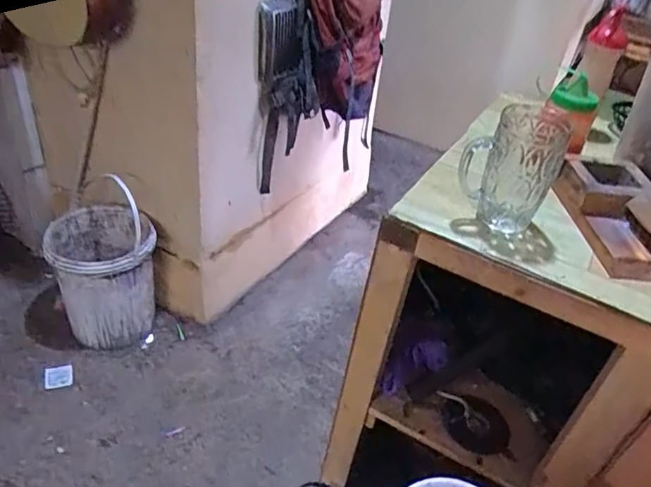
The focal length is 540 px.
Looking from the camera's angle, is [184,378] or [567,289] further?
[184,378]

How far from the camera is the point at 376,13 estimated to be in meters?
1.803

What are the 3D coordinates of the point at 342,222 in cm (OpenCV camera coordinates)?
(7.1, -9.2, 229.8)

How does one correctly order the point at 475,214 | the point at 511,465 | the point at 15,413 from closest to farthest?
the point at 475,214 → the point at 511,465 → the point at 15,413

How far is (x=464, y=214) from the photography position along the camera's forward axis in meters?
0.646

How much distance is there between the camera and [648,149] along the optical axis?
0.696m

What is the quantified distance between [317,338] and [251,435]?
0.429 meters

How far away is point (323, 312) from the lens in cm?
186.1

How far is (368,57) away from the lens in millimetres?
1746

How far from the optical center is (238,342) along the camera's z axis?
1.674m

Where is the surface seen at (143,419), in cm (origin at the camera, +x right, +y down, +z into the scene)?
(-48.5, 46.8, 143.6)

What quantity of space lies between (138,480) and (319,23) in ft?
4.551

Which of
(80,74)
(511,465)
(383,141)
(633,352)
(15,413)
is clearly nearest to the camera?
(633,352)

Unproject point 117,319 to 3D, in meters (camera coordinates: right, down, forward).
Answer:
(-0.569, 0.207, 1.475)

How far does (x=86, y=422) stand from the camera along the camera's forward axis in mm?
1387

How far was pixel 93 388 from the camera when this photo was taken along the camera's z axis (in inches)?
57.28

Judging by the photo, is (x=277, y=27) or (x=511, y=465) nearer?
(x=511, y=465)

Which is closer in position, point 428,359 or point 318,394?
point 428,359

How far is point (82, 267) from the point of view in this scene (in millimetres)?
1371

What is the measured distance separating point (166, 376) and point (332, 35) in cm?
116.7

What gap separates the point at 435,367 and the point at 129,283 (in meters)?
0.923

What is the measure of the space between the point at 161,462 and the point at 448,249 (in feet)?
3.427

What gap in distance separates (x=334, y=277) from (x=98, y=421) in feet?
3.145
